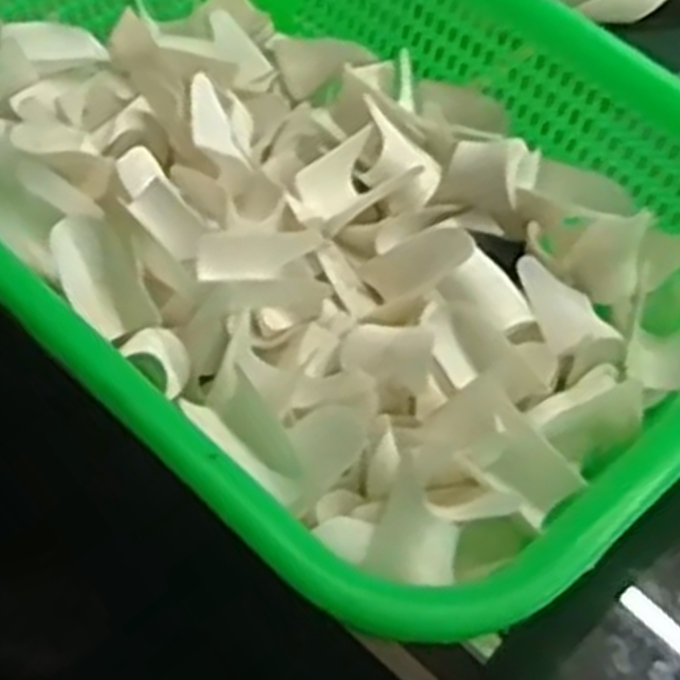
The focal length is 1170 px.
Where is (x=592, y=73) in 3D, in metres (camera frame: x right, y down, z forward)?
(0.116, -0.122, 0.542)

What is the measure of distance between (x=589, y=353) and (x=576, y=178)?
0.100 m

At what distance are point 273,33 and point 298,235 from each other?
0.173 metres

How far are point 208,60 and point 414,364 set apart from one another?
20.8cm

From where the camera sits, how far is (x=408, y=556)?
1.417ft

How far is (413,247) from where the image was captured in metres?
0.530

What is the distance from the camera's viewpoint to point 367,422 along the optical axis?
18.53 inches

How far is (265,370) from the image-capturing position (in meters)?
0.473

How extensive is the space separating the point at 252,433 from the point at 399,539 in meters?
0.069

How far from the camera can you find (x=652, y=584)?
490mm

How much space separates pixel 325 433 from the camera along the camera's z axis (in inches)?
17.68

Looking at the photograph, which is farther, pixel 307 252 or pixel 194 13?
pixel 194 13

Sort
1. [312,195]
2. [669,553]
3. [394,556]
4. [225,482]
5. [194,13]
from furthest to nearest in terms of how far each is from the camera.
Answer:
[194,13] > [312,195] > [669,553] > [394,556] > [225,482]

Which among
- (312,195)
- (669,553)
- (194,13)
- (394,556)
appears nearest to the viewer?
(394,556)

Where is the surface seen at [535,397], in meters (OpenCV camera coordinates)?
(0.083, 0.025, 0.498)

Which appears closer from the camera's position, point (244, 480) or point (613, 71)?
point (244, 480)

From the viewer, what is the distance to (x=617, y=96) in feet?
1.768

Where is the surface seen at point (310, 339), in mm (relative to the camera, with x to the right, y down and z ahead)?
(-12, 0, 487)

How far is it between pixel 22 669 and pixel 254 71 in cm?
89.7

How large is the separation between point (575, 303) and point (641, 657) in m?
0.156

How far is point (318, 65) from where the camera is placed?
2.020 feet

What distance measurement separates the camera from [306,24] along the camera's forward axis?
64.3cm
